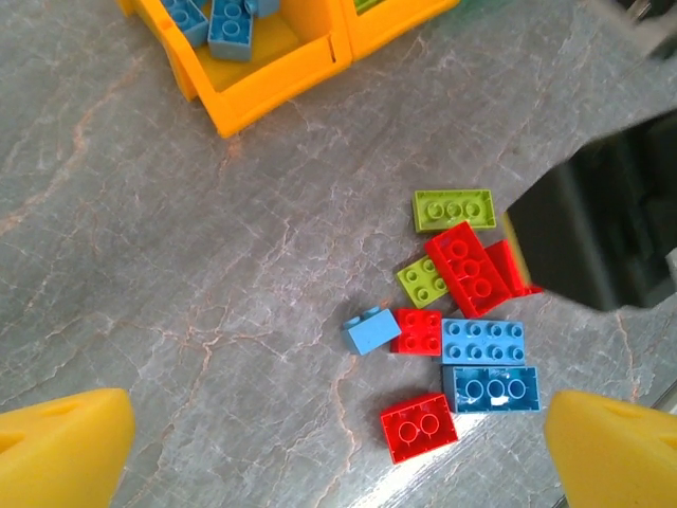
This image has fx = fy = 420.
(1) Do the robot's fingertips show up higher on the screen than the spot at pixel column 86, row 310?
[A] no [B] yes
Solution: A
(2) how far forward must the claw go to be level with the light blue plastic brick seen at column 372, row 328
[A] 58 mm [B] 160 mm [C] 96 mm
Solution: B
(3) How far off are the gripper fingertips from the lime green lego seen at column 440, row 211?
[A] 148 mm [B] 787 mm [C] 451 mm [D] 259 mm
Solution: D
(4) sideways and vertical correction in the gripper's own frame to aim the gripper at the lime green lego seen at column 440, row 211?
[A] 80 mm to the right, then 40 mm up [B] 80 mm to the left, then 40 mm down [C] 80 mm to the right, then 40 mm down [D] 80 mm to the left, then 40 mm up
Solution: C
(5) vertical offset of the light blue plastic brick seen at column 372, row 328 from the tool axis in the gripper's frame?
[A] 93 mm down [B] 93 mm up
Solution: A
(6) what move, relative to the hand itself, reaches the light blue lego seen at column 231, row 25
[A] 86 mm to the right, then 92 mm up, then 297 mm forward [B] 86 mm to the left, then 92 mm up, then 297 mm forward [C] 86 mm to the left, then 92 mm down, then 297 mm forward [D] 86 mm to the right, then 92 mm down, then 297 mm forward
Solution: B
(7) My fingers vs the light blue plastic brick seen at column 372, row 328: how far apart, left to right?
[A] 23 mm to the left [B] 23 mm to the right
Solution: B
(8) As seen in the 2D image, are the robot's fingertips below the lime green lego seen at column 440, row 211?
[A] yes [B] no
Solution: A
